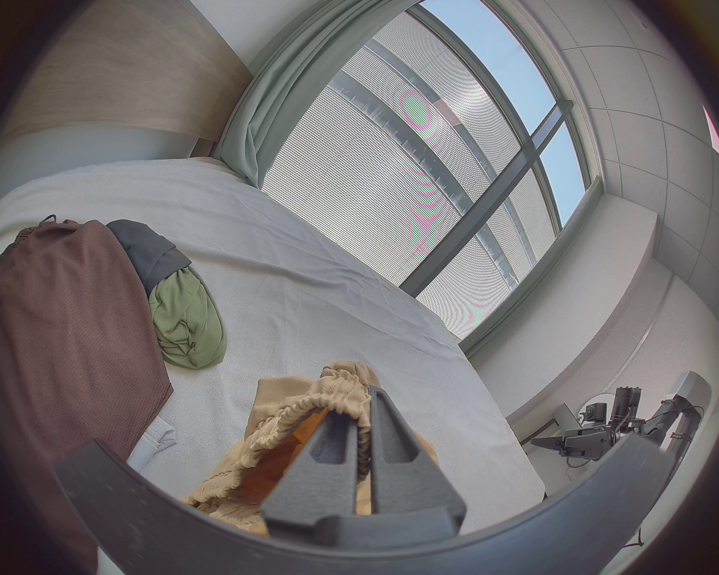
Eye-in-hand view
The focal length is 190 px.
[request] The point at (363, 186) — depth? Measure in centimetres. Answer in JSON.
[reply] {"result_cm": 109.5}
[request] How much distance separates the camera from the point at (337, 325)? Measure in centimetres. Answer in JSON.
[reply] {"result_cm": 47.5}
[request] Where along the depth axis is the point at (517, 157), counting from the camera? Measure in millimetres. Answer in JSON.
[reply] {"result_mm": 1114}
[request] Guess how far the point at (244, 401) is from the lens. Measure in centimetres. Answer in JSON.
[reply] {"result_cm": 19.8}
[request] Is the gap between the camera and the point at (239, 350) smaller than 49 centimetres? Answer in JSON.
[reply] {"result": true}
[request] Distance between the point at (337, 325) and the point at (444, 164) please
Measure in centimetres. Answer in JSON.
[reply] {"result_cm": 128.8}
